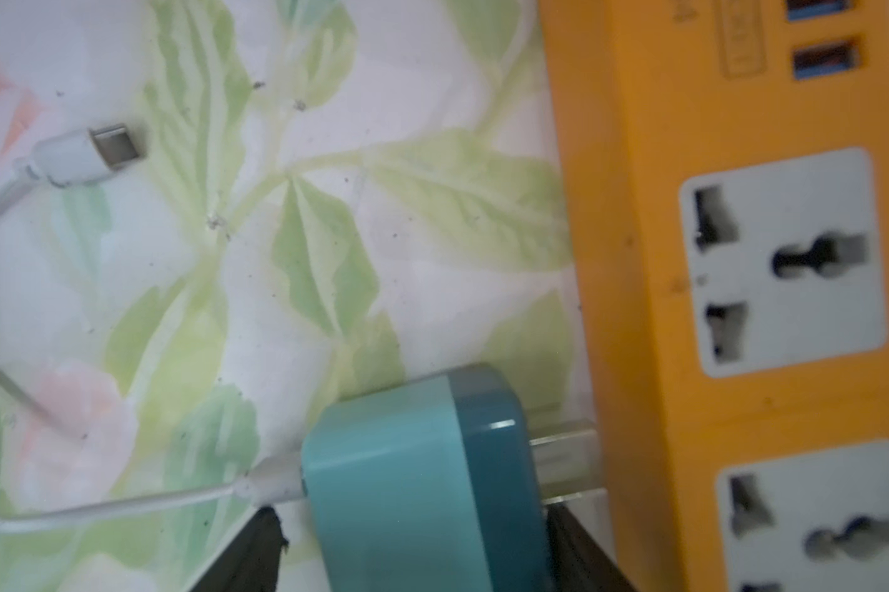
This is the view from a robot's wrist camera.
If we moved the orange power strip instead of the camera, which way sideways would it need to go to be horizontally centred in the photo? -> Left.
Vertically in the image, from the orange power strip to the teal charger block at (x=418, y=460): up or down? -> Down.
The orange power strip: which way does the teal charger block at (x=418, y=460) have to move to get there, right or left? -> Right.
